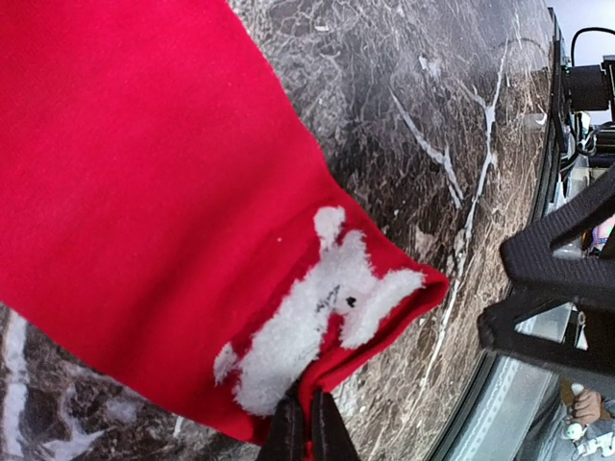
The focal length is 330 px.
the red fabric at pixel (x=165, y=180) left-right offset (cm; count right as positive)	-3.0
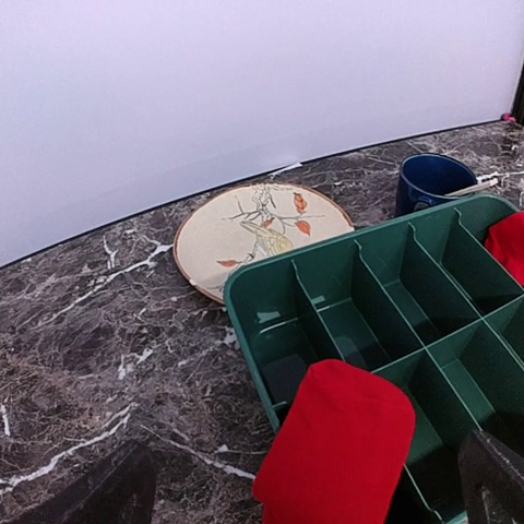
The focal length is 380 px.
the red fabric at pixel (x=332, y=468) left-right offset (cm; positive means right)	+1.6
